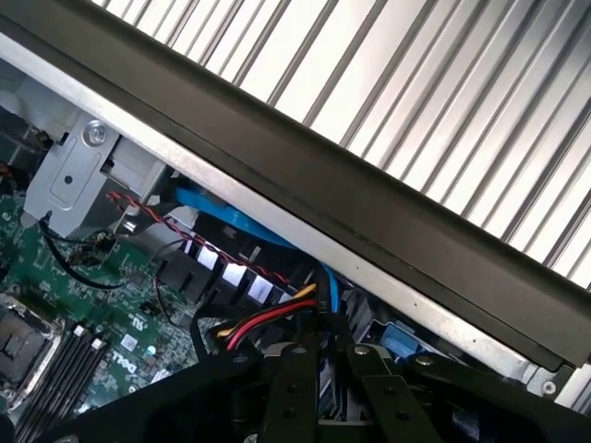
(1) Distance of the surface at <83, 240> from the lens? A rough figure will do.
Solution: 339 millimetres
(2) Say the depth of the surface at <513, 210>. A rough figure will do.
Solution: 316 millimetres
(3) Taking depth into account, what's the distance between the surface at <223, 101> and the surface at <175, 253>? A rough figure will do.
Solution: 122 millimetres
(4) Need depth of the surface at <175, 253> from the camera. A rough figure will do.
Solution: 248 millimetres
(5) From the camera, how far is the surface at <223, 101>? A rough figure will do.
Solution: 167 millimetres
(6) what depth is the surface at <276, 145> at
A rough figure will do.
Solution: 162 millimetres
